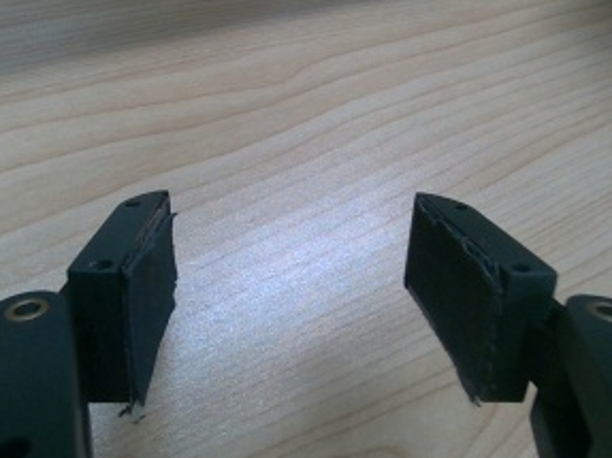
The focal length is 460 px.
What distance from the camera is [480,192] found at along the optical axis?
0.174 meters

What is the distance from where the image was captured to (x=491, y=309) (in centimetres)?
7.9

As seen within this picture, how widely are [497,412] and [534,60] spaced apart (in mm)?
171

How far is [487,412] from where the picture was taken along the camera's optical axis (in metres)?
0.132

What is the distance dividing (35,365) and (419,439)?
9.9cm

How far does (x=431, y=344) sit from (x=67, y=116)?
13.1 cm

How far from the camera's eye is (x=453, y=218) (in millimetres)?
94

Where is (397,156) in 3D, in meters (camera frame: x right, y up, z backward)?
(0.033, 0.026, -0.171)

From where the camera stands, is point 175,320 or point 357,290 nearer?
point 175,320

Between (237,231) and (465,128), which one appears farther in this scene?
(465,128)

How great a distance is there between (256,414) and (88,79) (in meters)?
0.119

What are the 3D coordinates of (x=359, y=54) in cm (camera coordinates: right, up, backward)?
(2.2, 7.2, -19.5)

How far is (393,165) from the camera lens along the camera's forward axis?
0.554 feet

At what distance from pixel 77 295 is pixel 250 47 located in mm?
135

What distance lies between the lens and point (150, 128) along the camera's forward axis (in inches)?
5.75

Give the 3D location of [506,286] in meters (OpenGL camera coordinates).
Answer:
(0.031, -0.009, -0.076)

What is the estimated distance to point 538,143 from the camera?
0.198 meters

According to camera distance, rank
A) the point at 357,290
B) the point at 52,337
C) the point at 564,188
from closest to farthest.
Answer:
1. the point at 52,337
2. the point at 357,290
3. the point at 564,188

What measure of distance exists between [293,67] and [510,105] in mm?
96

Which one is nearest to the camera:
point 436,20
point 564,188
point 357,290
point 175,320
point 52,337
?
point 52,337

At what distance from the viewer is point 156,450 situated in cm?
10.3

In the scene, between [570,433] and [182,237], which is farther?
[182,237]

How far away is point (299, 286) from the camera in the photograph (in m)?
0.134
